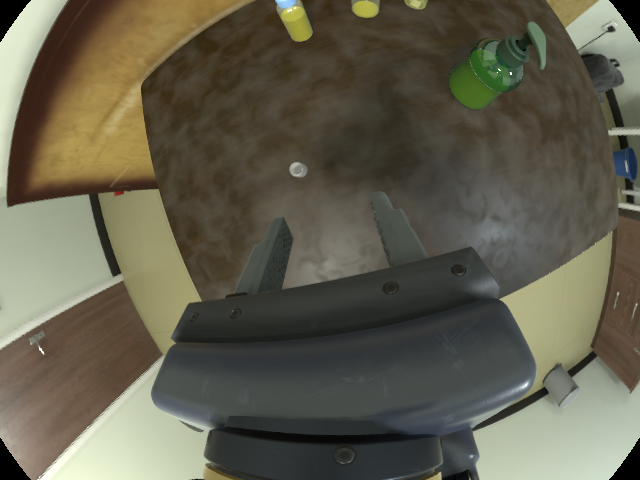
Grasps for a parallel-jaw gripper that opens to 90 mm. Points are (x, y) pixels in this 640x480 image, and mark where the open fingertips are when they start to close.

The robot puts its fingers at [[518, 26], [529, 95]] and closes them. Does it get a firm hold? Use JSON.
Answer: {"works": true}

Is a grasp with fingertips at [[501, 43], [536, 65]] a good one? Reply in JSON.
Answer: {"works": true}

